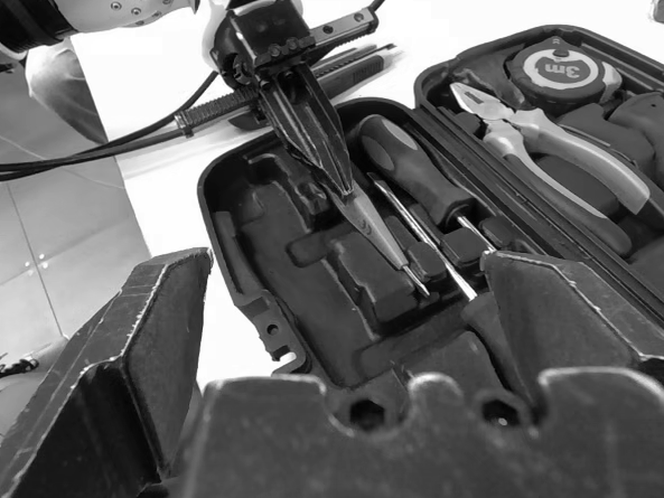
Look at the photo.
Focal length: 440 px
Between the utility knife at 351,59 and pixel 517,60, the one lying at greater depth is the utility knife at 351,59.
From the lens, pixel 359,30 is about 272 mm away.
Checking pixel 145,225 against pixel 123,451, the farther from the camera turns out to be pixel 145,225.
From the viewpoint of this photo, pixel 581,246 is 209 mm away.
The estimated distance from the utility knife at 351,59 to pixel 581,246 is 228 mm.
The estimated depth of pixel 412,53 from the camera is 354 mm.
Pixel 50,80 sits 960 mm from the camera.
